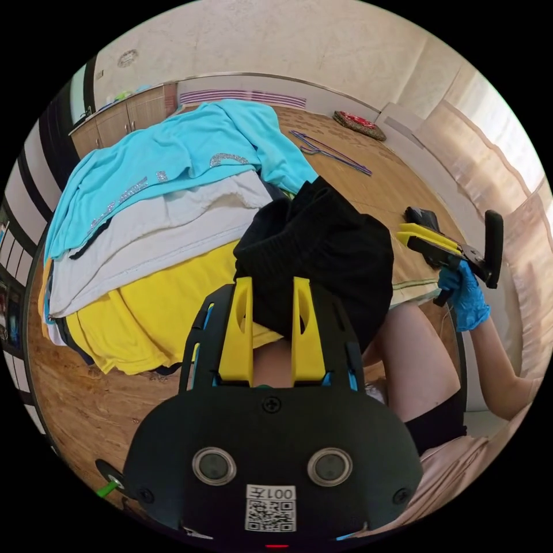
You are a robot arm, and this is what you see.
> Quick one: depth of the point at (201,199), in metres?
Around 0.249 m
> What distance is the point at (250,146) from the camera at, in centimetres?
Around 31.4 cm
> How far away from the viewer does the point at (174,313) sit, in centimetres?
Around 20.5 cm
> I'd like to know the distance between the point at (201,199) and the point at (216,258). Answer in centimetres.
Around 11.8 cm
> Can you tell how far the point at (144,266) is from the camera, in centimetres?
Around 19.3 cm
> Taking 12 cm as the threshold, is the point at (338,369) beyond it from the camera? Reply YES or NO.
NO
